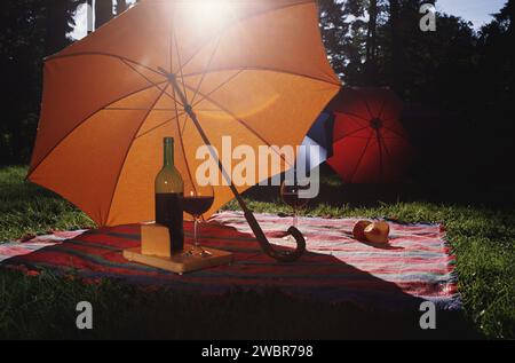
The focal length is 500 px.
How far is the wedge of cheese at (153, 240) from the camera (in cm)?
300.4
